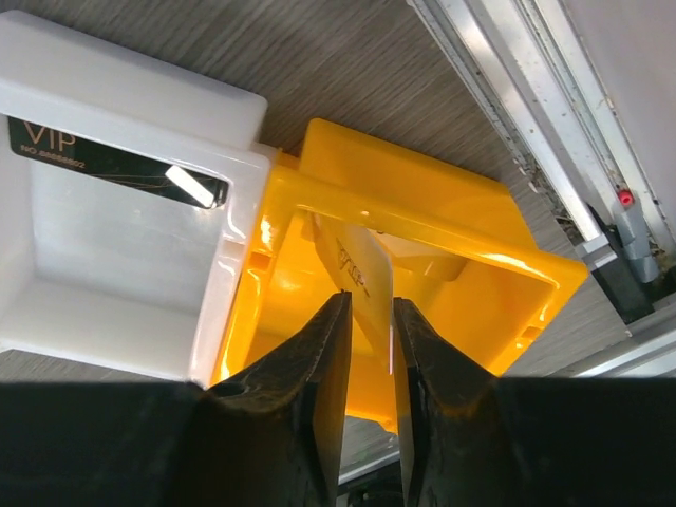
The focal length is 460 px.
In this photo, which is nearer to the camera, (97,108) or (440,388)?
(440,388)

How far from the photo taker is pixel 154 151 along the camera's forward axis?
0.139m

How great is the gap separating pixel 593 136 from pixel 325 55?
6.70 inches

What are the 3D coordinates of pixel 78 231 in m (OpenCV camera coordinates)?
(-0.136, -0.011, 0.253)

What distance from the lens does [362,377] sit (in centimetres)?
28.9

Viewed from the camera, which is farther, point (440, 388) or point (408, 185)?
point (408, 185)

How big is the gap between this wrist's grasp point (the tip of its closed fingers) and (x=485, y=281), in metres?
0.088

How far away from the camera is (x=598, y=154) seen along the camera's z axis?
0.266m

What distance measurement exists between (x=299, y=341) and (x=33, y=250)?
0.723 feet

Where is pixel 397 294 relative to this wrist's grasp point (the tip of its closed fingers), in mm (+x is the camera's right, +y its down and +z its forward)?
(26, 7, 122)

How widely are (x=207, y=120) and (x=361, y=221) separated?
0.061 meters

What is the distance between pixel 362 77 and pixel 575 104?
0.133 metres

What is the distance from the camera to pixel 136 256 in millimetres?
262

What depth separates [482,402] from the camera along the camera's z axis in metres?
0.039

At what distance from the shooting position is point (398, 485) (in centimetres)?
39.0

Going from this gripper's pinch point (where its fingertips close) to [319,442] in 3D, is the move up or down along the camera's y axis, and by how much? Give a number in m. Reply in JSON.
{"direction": "down", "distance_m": 0.020}

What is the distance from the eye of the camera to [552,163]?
0.782 feet

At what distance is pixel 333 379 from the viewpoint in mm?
113

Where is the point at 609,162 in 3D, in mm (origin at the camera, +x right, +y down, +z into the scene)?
(170, -57, 270)

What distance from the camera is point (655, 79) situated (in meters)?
0.188

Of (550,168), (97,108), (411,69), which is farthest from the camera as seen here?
(550,168)

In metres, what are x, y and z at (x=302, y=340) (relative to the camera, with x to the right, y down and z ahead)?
(-0.008, 0.020, 0.104)

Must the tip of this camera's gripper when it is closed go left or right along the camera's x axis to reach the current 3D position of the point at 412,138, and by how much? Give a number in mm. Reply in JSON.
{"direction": "right", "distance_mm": 26}

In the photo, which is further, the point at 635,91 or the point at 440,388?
the point at 635,91

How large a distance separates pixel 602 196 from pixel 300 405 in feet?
0.922

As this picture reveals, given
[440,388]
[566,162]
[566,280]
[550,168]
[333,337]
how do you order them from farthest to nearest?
[566,162]
[550,168]
[566,280]
[333,337]
[440,388]

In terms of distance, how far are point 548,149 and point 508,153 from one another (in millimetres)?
34
